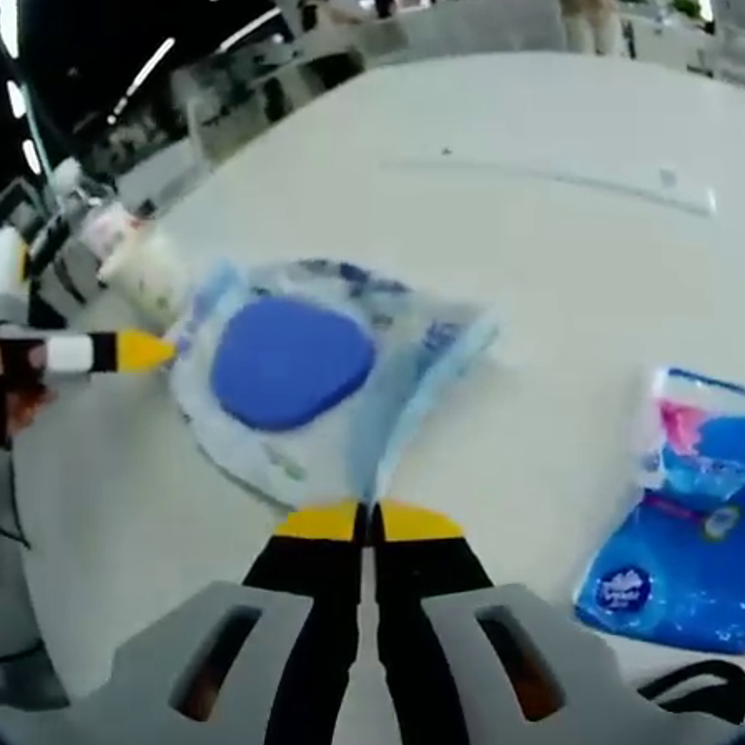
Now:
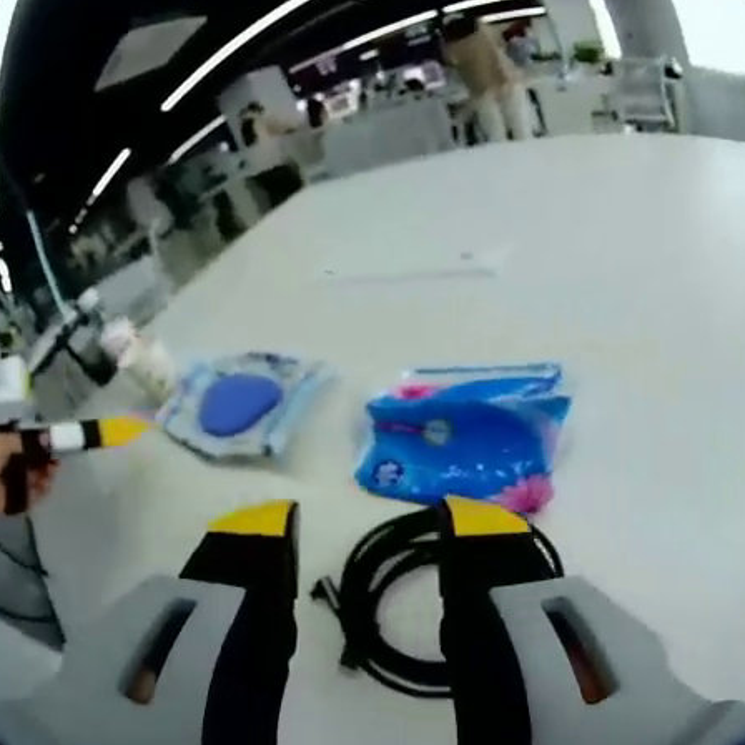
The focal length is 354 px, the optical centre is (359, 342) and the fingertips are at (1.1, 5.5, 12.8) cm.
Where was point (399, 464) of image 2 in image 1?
[646, 576]
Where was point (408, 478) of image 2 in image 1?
[660, 604]
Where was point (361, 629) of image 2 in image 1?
out of view
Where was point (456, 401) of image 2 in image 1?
out of view
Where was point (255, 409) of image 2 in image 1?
[325, 385]
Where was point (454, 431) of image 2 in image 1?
[742, 524]
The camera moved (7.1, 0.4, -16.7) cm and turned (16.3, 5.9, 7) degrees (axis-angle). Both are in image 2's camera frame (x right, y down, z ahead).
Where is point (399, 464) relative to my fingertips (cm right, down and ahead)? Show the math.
Match in image 1: (646, 576)
Lens distortion: too large to triangulate
Estimated depth ≈ 22.0 cm
Right of the camera ≈ 2.6 cm
Down from the camera ≈ 8.0 cm
Offset = (right, down, depth) − fingertips = (2.6, 8.0, 22.0) − (1.1, 5.5, 12.8) = (1.5, 2.5, 9.2) cm
Between the fingers? no
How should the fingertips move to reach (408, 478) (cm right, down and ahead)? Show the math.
Match in image 1: (660, 604)
Lens distortion: too large to triangulate
Estimated depth ≈ 21.2 cm
Right of the camera ≈ 3.1 cm
Down from the camera ≈ 8.6 cm
Offset = (right, down, depth) − fingertips = (3.1, 8.6, 21.2) − (1.1, 5.5, 12.8) = (2.0, 3.1, 8.4) cm
Between the fingers? no
